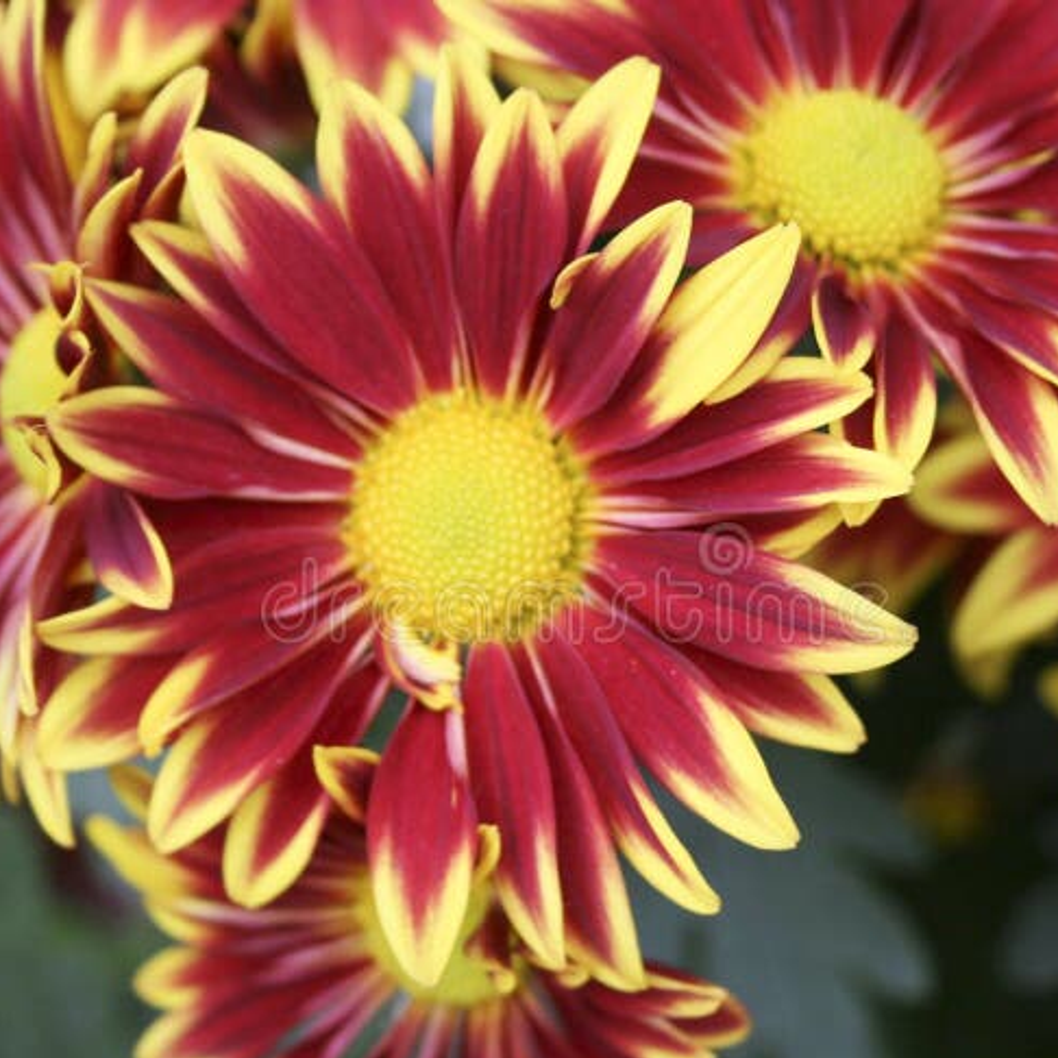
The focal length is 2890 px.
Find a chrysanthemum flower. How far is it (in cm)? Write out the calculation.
Location: (473, 514)
Edge pixels: (329, 103), (630, 972)
Apparent size = sqrt((630 - 329)^2 + (972 - 103)^2) = 920 px
True size ≈ 6.2 cm
Distance from the camera = focal length * true size / apparent size = 2890 * 6.2 / 920 = 19.5 cm
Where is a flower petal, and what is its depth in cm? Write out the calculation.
Location: (421, 843)
Edge pixels: (421, 710), (421, 982)
Apparent size = 982 - 710 = 272 px
True size ≈ 1.8 cm
Distance from the camera = focal length * true size / apparent size = 2890 * 1.8 / 272 = 19.1 cm
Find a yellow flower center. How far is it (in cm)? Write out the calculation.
Location: (469, 519)
Edge pixels: (453, 392), (482, 641)
Apparent size = sqrt((482 - 453)^2 + (641 - 392)^2) = 251 px
True size ≈ 1.8 cm
Distance from the camera = focal length * true size / apparent size = 2890 * 1.8 / 251 = 20.7 cm
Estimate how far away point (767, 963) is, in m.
0.236
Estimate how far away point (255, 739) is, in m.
0.192
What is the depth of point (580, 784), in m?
0.193
